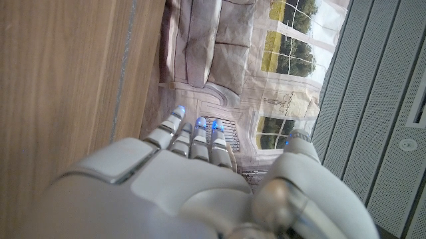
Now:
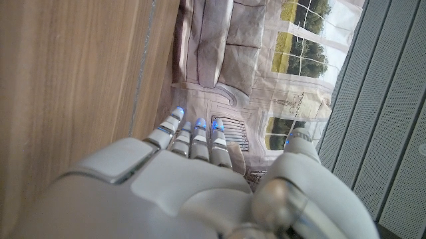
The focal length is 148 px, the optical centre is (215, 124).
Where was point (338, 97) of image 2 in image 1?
[325, 96]
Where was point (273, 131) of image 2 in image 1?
[263, 130]
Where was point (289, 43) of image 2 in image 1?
[278, 42]
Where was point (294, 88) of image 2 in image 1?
[284, 87]
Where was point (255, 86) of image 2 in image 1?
[245, 86]
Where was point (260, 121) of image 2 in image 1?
[251, 120]
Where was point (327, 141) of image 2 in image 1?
[315, 139]
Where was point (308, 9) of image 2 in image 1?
[296, 9]
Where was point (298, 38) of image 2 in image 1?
[287, 38]
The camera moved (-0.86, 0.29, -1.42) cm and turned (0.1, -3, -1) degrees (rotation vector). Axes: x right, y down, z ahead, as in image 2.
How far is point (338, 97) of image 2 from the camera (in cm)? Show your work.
Same point in image 1: (325, 96)
Lens distortion: small
With the camera's turn undone = (325, 96) rotated by (-0.1, 3, 1) degrees = (338, 97)
Parallax in x = 338 - 338 = 0 px, too small to triangulate
Estimated depth ~ 144.1 cm
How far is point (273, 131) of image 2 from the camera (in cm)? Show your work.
Same point in image 1: (263, 130)
Lens distortion: small
With the camera's turn undone = (263, 130) rotated by (-0.1, 3, 1) degrees = (272, 131)
Parallax in x = 272 - 273 = -1 px, too small to triangulate
Estimated depth ~ 74.6 cm
